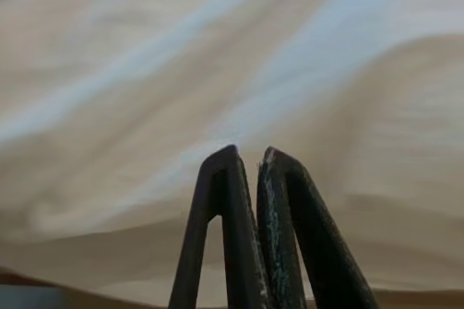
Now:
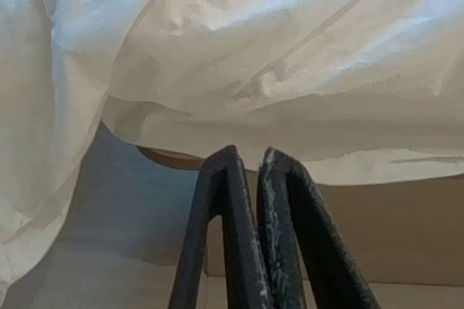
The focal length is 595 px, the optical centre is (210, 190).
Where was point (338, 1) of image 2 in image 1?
[113, 120]
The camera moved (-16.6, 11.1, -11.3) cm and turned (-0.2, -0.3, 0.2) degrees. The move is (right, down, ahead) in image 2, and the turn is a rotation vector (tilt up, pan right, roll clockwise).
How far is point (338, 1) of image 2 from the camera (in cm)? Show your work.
In image 1: (113, 120)
Lens distortion: small
With the camera's turn undone = (113, 120) rotated by (0.2, 0.3, -0.2) degrees = (116, 118)
Disparity in x = 116 − 338 = -222 px
Pixels from centre = 116 − 210 = -94 px
Depth = (focal length × move right − pixels from centre × move ahead) / disparity = (595 × (-16.6) − (-94) × (-11.3)) / (-222) = (-9877 − 1062.2) / (-222) = -10939.2 / (-222) = 49.3 cm
